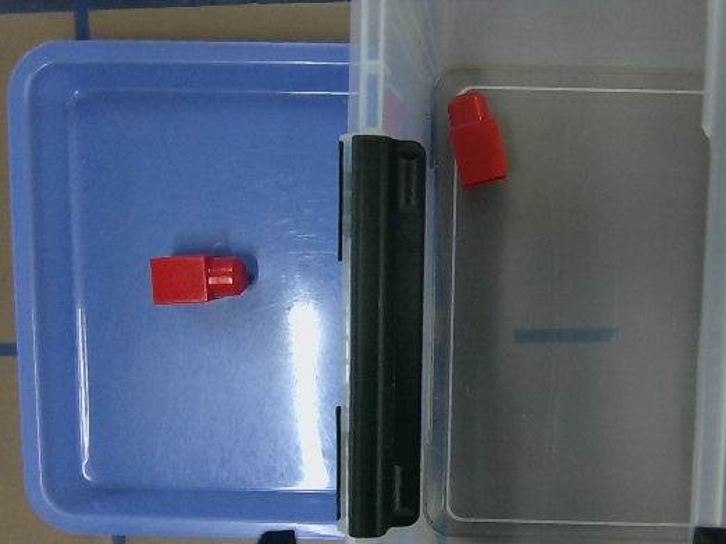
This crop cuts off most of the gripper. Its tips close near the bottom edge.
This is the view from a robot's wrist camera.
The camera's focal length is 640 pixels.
1. How far is the red block at (199, 278) laterally from where the fingertips are (m)? Reply in plain English.
The sideways correction needed to align the end effector with the red block at (199, 278) is 0.178 m to the left.
2. In this image, how far are the gripper's fingertips from the black latch at (387, 181) (m)? Reply in plain English.
The black latch at (387, 181) lies roughly 0.168 m from the fingertips.
3. In this picture, how far from the camera is the red block at (199, 278) (m)? Reply in plain English.
The distance between the lens and the red block at (199, 278) is 0.426 m.
